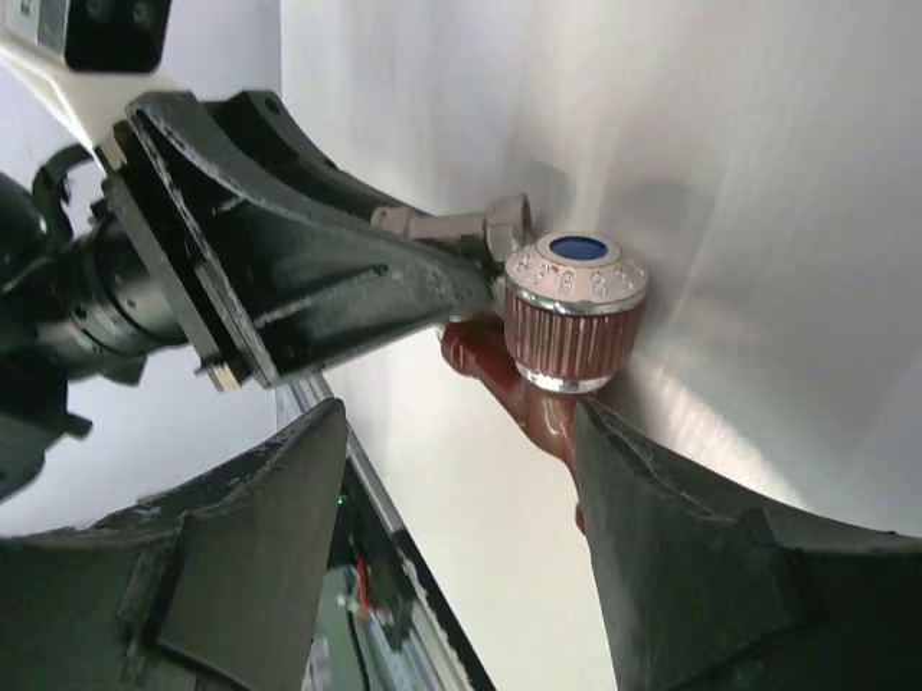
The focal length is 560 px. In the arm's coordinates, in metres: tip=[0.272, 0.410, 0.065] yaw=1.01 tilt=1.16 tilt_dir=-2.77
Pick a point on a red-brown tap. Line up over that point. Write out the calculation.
Red-brown tap: at (536, 377)
Going straight down, the gripper lands at: (542, 389)
Error right in the picture: about 0.000 m
Error up in the picture: about 0.004 m
Picture right, in the arm's axes = (cos(yaw), sin(yaw)) = (cos(1.01), sin(1.01)) = (0.532, 0.847)
Picture up, in the arm's axes = (-sin(yaw), cos(yaw)) = (-0.847, 0.532)
Move = error right * picture right + error up * picture up = 0.000 * (0.532, 0.847) + 0.004 * (-0.847, 0.532) = (-0.003, 0.002) m
New position = tip + move = (0.272, 0.410) + (-0.003, 0.002) = (0.269, 0.412) m
Distance to move = sqrt((-0.003)^2 + 0.002^2) = 0.004 m
Lined up before moving (within 0.02 m)? 0.004 < 0.02, so yes
